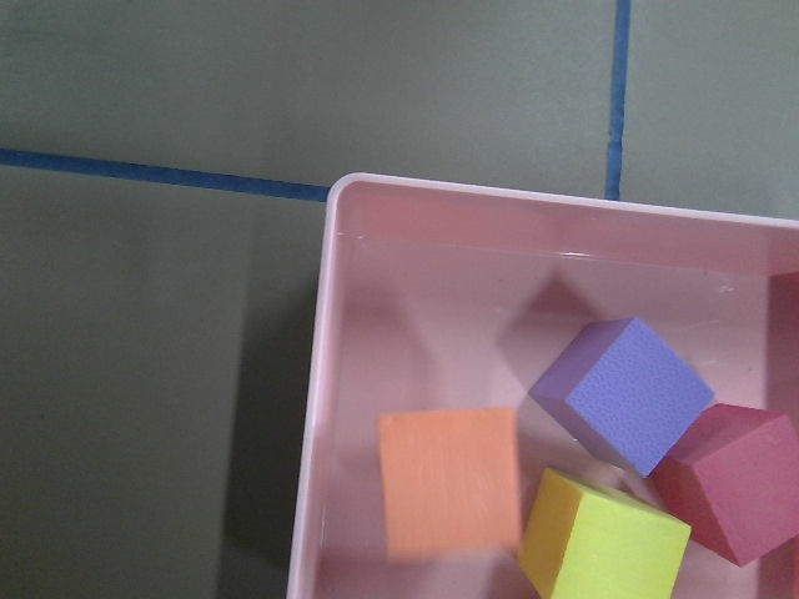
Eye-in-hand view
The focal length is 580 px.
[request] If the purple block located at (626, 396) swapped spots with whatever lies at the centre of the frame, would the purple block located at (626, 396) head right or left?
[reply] Left
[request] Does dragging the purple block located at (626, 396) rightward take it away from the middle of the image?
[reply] Yes
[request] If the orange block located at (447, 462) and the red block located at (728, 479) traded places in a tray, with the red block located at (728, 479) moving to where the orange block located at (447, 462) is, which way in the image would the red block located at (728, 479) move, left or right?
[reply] Left
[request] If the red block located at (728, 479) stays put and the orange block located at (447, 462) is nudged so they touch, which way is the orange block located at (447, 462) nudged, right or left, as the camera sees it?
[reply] Right
